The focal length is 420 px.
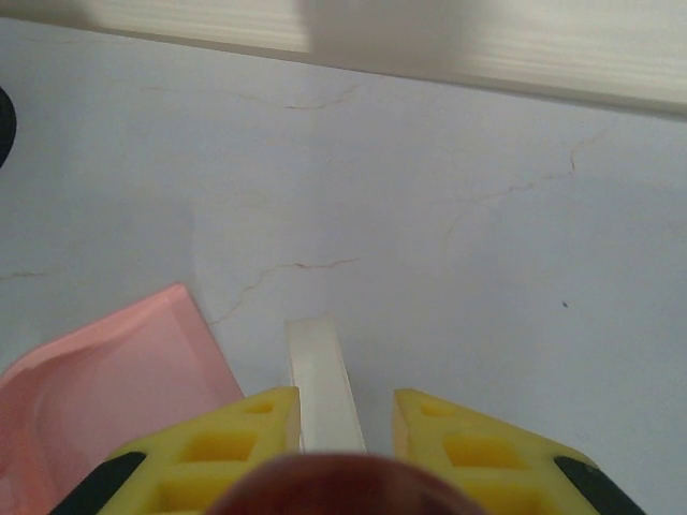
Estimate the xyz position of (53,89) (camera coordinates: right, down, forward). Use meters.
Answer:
(-0.284, -0.165, 0.411)

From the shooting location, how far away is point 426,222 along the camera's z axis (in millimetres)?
336

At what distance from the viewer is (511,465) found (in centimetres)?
6.6

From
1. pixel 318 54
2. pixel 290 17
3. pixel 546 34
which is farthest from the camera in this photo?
pixel 318 54

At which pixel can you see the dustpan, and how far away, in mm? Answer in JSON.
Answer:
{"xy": [117, 374], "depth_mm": 274}

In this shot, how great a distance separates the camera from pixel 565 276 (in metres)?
0.313

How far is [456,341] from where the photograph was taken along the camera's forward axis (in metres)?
0.287

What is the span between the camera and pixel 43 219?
1.097 feet

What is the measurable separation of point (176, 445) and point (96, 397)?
0.808 feet

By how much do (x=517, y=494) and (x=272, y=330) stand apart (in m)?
0.241

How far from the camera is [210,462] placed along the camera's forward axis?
2.45 inches

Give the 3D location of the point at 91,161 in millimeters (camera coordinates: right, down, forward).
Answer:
(-218, -84, 365)

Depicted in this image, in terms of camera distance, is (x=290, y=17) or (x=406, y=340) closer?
(x=406, y=340)

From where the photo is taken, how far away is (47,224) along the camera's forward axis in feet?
1.089

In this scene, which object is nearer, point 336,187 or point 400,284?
point 400,284

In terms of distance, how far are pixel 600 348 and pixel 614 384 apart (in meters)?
0.025

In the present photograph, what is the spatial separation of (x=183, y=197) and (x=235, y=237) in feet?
0.202

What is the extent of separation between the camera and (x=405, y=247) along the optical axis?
32.5cm
